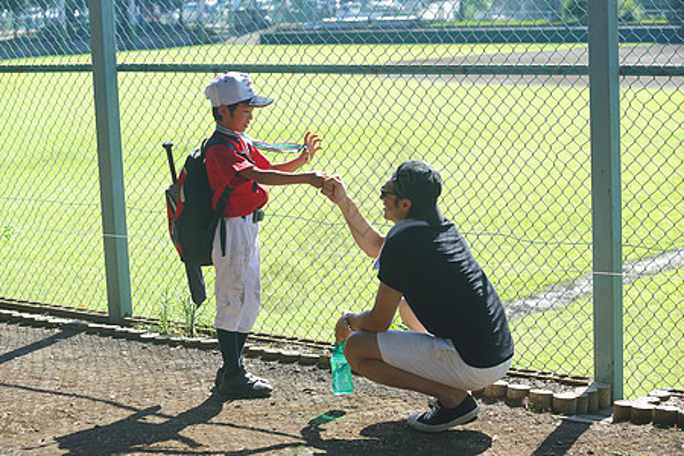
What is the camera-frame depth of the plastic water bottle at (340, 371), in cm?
843.3
